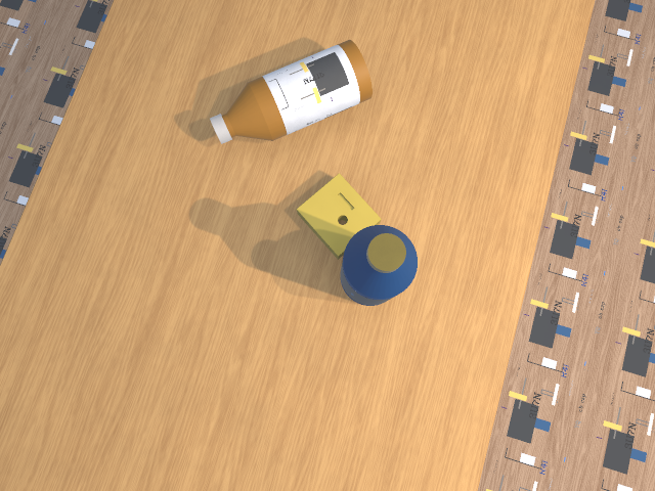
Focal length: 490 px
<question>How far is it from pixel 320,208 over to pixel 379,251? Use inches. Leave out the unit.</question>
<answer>6.5</answer>
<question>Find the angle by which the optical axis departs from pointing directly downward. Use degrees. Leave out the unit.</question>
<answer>10</answer>
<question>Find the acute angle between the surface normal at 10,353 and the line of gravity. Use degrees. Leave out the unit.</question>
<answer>0</answer>
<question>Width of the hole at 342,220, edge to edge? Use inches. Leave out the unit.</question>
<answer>0.4</answer>
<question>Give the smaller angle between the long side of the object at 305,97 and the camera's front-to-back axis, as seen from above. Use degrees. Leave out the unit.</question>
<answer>66</answer>
